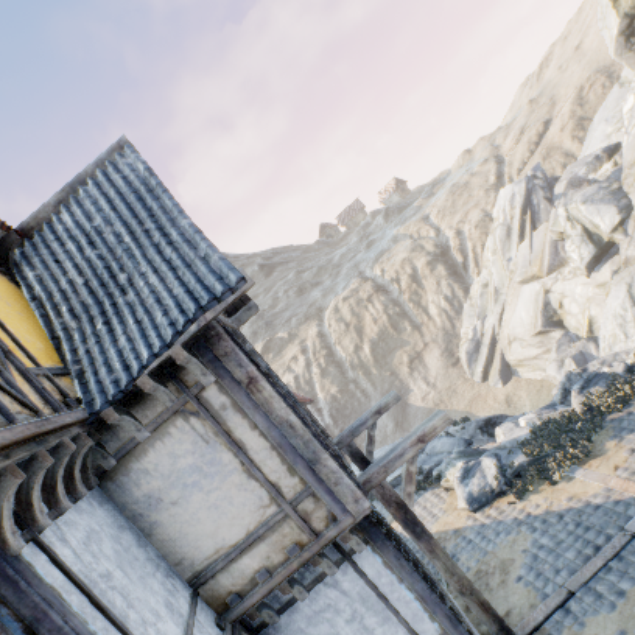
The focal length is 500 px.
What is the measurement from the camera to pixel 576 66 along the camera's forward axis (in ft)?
207

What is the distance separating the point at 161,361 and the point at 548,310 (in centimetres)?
3615

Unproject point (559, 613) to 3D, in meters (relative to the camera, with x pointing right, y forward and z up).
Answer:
(3.90, 7.61, -4.79)

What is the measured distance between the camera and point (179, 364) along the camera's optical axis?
226 inches

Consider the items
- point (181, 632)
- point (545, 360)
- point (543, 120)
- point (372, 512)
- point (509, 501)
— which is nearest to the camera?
point (181, 632)

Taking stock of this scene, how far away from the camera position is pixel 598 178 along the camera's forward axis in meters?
35.9

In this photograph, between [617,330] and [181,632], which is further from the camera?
[617,330]

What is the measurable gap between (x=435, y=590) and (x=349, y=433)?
306 centimetres

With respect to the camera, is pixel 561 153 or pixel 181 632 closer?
pixel 181 632

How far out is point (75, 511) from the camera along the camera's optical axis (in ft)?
15.3

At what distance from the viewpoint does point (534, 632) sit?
7571mm

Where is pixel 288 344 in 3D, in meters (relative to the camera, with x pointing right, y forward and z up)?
(-4.11, 68.91, -4.10)

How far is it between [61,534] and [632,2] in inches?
1520

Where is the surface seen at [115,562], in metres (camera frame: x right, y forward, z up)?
(-2.00, 4.54, -2.42)

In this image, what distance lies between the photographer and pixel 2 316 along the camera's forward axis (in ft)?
17.5

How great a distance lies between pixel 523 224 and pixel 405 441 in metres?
38.7

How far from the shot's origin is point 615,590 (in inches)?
290

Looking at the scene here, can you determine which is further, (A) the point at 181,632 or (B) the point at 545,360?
(B) the point at 545,360

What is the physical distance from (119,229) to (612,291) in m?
31.8

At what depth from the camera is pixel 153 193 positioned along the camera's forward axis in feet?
23.0

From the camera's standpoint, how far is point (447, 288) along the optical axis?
172ft

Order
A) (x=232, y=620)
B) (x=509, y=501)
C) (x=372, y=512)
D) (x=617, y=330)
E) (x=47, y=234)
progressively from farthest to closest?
1. (x=617, y=330)
2. (x=509, y=501)
3. (x=372, y=512)
4. (x=47, y=234)
5. (x=232, y=620)

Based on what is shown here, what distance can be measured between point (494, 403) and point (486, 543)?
29.4 metres
